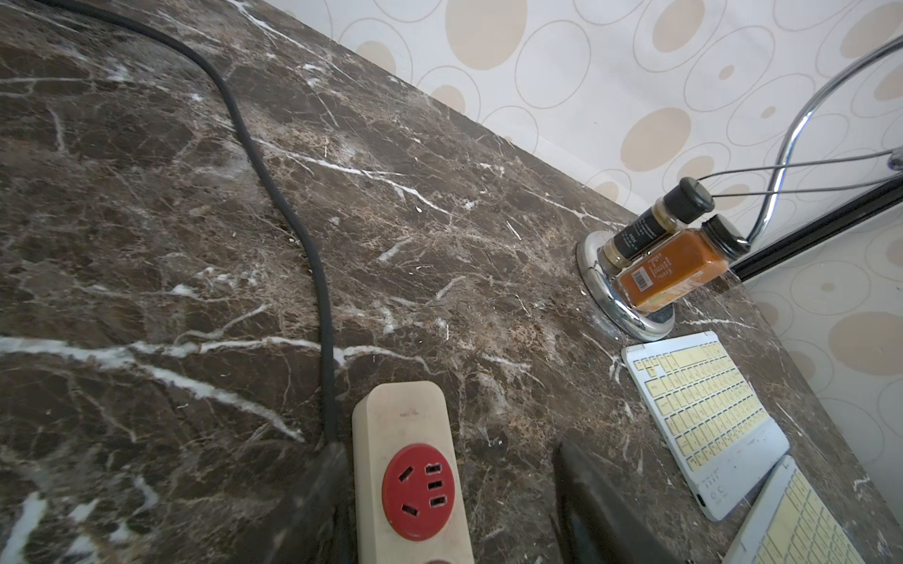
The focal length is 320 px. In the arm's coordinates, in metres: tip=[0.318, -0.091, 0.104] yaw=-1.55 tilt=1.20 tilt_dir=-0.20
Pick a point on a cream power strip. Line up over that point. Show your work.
Cream power strip: at (412, 520)
Where the gripper would land: (375, 490)
Offset right in the image ≈ 0.018 m
Offset up in the image ≈ -0.010 m
Image right, in the arm's axes = (cos(yaw), sin(yaw)) = (cos(-1.55), sin(-1.55)) = (0.021, -1.000)
Image up, in the arm's axes = (-sin(yaw), cos(yaw)) = (1.000, 0.021)
Move = offset right × image right + offset up × image up = 0.018 × (0.021, -1.000) + (-0.010) × (1.000, 0.021) = (-0.010, -0.018) m
Target = tip + move = (0.318, -0.091) + (-0.010, -0.018) = (0.308, -0.109) m
Distance to move = √((-0.010)² + (-0.018)²) = 0.021 m
Lined up to begin with (within 0.02 m)? 0.021 ≥ 0.02, so no
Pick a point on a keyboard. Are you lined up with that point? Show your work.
Keyboard: at (725, 439)
Where the gripper would land: (375, 490)
Offset right in the image ≈ 0.380 m
Offset up in the image ≈ 0.063 m
Image right, in the arm's axes = (cos(yaw), sin(yaw)) = (cos(-1.55), sin(-1.55)) = (0.021, -1.000)
Image up, in the arm's axes = (-sin(yaw), cos(yaw)) = (1.000, 0.021)
Move = offset right × image right + offset up × image up = 0.380 × (0.021, -1.000) + 0.063 × (1.000, 0.021) = (0.071, -0.379) m
Target = tip + move = (0.318, -0.091) + (0.071, -0.379) = (0.389, -0.470) m
Distance to move = √(0.071² + (-0.379)²) = 0.386 m
Lined up (within 0.02 m)? 0.386 ≥ 0.02, so no
